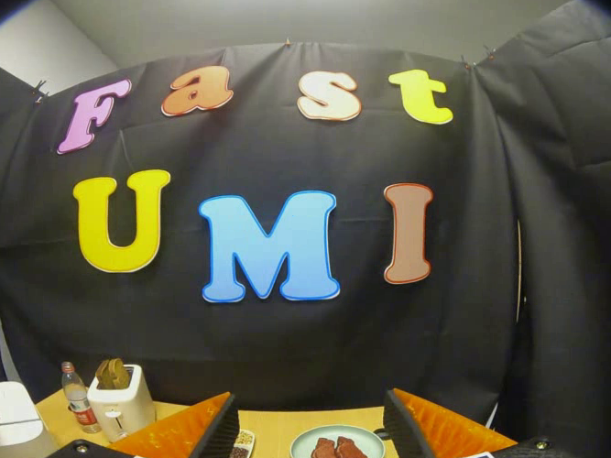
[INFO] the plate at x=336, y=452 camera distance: 40.3 cm
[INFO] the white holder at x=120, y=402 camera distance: 40.7 cm
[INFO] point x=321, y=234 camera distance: 73.8 cm
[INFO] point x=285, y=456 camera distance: 42.1 cm
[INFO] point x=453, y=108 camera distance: 83.9 cm
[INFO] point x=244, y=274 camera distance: 71.0 cm
